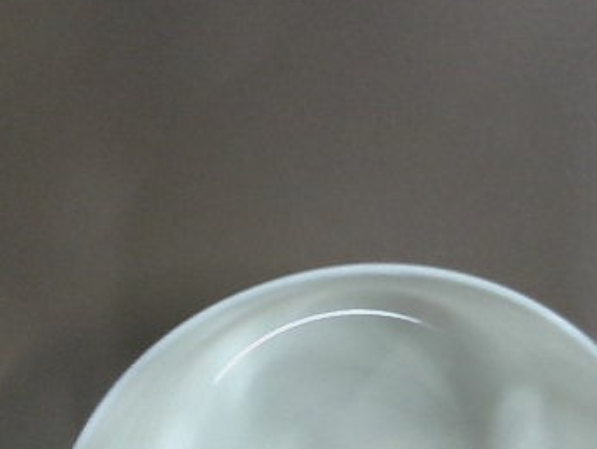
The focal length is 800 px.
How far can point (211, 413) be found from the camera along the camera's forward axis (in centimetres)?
18.3

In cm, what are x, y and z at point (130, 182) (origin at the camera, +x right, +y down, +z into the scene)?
(-3.7, -0.9, 18.2)

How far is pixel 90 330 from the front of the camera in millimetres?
185

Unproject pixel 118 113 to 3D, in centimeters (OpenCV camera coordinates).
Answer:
(-3.9, -2.4, 18.0)

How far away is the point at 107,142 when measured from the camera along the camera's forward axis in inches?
7.13

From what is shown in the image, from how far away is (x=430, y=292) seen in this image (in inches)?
7.08

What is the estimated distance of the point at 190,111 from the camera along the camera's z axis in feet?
0.592

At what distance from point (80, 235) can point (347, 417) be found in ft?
0.240

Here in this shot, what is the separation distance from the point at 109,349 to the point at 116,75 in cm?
6.2

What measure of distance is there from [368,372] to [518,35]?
8.4cm

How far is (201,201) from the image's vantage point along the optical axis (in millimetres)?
183

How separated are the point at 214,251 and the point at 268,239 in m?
0.012

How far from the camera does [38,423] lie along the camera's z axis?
0.187 metres

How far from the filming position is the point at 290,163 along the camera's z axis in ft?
0.597

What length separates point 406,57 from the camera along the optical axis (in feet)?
0.591

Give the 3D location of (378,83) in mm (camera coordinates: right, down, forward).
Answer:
(18, -31, 181)

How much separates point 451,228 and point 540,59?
0.043m
